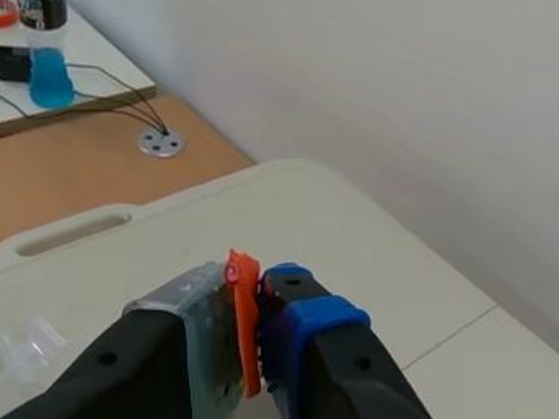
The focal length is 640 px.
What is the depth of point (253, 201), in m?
0.63
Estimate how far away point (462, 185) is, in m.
0.74
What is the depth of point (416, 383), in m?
0.51
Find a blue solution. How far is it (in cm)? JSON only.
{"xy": [51, 90], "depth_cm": 103.1}
